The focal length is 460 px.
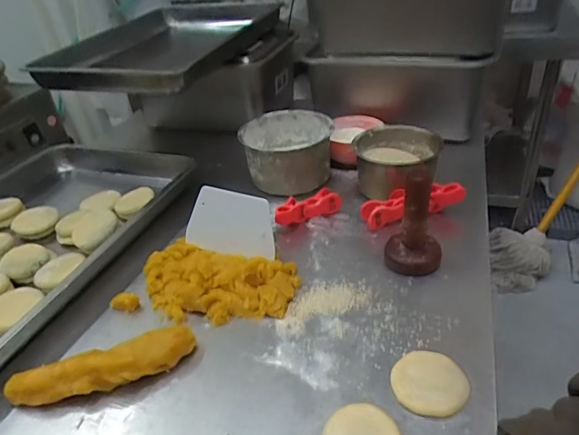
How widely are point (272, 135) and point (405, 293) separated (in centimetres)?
39.5

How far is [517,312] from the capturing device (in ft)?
4.999

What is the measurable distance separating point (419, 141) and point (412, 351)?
399 millimetres

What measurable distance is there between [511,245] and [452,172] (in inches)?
42.76

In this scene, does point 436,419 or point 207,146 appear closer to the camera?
point 436,419

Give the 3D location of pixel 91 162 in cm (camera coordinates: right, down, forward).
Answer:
(-37.4, -10.5, 87.4)

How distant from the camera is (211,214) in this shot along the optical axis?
0.607 metres

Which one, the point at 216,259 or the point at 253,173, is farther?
the point at 253,173

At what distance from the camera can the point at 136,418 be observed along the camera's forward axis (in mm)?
441

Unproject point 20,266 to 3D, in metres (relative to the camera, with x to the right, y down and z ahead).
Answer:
(-0.360, 0.065, 0.618)

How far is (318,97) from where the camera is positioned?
1014mm

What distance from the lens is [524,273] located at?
1.646 metres

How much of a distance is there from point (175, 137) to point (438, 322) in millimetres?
728

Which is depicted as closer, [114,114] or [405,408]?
[405,408]

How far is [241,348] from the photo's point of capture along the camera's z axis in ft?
1.619

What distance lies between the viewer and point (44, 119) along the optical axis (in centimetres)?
167.5

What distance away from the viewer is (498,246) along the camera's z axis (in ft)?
5.522

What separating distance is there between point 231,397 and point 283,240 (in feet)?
0.816

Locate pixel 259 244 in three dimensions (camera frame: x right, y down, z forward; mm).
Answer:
(-40, 35, 603)

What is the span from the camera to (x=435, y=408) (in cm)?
41.5

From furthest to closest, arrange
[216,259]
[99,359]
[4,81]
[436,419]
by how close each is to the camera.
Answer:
[4,81] > [216,259] > [99,359] > [436,419]

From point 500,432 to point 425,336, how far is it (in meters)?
0.184

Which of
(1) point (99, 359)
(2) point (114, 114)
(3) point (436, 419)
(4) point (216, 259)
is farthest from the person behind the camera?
(2) point (114, 114)
